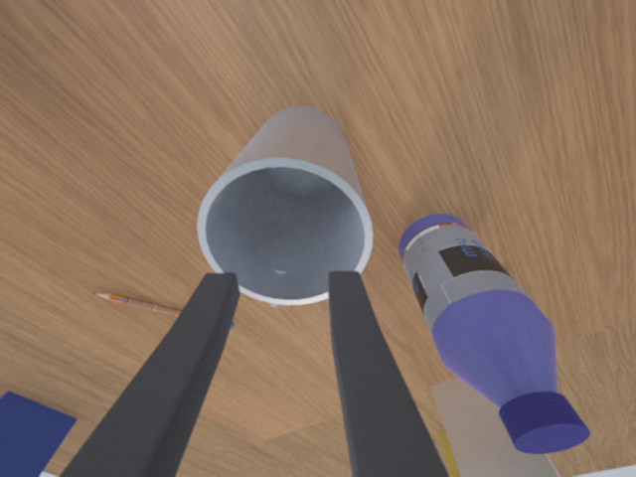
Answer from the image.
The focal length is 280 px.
(1) the depth at the bottle? Use cm.
Solution: 14.1 cm
(2) Find the left/right offset of the bottle relative to the tips of the gripper. Use cm.
Solution: 9.9 cm to the right
(3) What's the camera depth reading for the mug? Use cm.
Solution: 19.6 cm
(4) lateral offset of the pencil from the gripper fingers? Use cm.
Solution: 16.7 cm to the left
(5) Give me the side offset to the spot at pixel (179, 79), measured from the fingertips. Use cm.
Solution: 7.6 cm to the left
(6) What's the lateral misalignment of the spot at pixel (49, 275) relative to the jaws? Use cm.
Solution: 25.0 cm to the left
